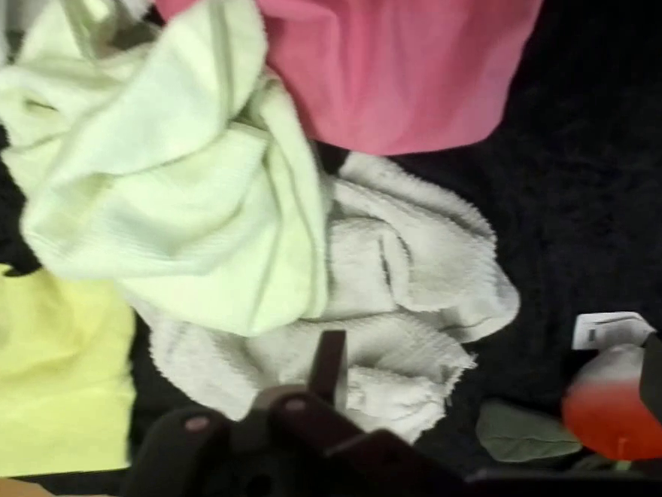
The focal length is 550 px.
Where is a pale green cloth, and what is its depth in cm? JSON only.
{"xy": [161, 163], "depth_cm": 27.2}
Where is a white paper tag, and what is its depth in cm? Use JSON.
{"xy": [605, 330], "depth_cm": 39.4}
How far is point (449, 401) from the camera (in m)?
0.440
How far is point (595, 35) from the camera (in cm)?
29.3
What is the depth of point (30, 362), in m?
0.419
